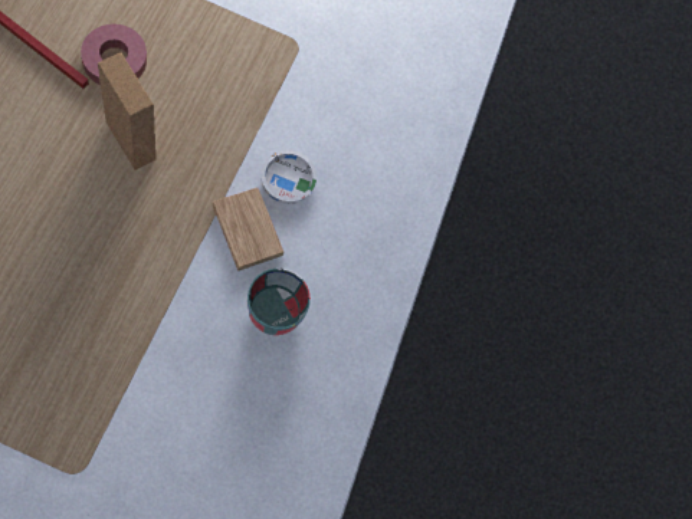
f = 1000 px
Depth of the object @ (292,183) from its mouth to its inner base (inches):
0.4 inches
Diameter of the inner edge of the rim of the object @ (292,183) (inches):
2.1 inches
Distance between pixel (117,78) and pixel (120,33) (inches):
6.5 inches
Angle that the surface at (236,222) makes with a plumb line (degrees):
90 deg
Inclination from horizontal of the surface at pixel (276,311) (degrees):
0 deg
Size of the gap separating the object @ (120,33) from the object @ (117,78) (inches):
1.3 inches
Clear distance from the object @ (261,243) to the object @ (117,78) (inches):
3.2 inches
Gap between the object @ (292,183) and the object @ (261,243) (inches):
0.3 inches
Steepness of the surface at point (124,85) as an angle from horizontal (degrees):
0 deg
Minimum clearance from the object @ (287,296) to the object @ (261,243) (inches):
1.0 inches
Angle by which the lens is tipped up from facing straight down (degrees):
21 deg
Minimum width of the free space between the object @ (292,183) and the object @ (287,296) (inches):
3.6 inches
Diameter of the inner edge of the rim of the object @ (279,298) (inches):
2.4 inches
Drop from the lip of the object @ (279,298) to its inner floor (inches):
1.8 inches
